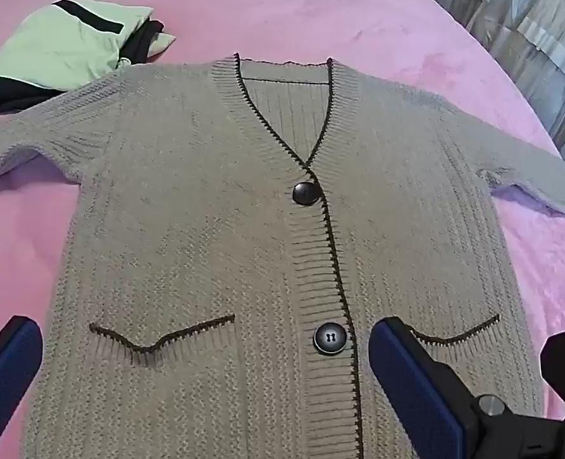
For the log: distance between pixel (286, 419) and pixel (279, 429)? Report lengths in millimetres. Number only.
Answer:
10
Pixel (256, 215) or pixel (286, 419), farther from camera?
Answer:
pixel (256, 215)
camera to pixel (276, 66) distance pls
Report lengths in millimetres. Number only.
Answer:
573
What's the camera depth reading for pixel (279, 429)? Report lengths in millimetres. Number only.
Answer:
277
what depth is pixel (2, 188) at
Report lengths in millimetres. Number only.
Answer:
372
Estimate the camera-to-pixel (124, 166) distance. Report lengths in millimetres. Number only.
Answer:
409
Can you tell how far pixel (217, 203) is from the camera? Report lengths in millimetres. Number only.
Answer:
401
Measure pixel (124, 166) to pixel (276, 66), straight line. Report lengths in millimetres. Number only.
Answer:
302
